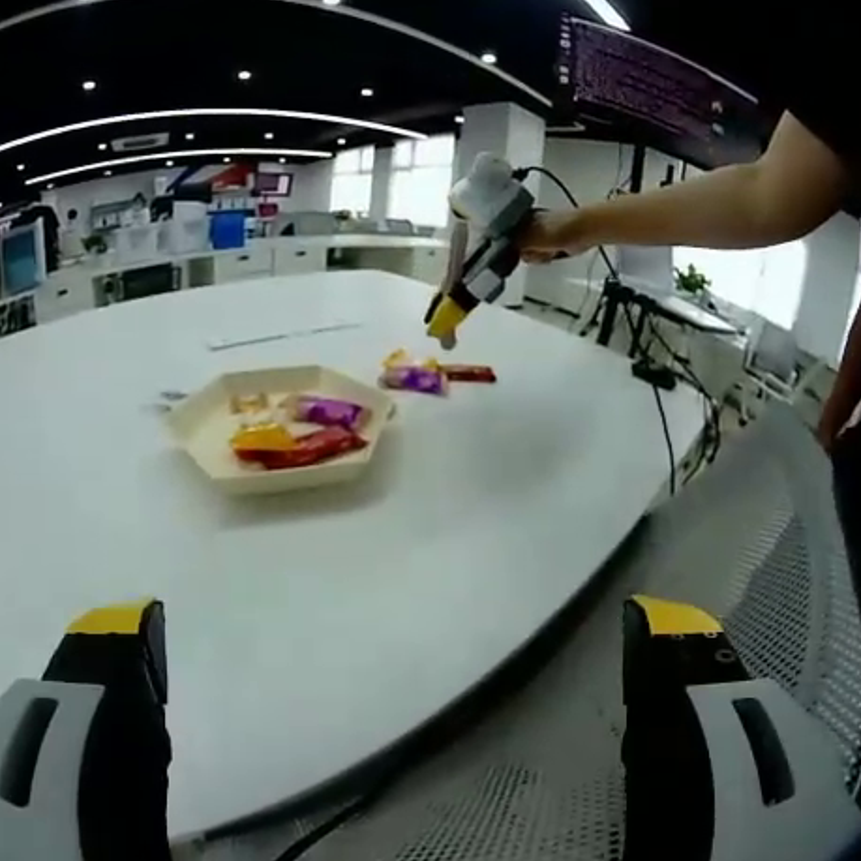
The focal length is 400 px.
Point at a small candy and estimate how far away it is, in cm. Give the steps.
Location: (334, 413)
Endpoints: (285, 404), (366, 418)
Span in the image = √((366 − 285)² + (418 − 404)²) = 82 px
Physical span ≈ 8.3 cm
Depth = focal length × physical span ÷ span in the image = 400 × 8.3 ÷ 82 = 40.5 cm
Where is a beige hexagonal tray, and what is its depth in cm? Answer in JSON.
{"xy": [201, 419], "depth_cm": 35.9}
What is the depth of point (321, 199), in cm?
550.5
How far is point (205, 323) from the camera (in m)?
0.69
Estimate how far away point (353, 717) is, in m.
0.16
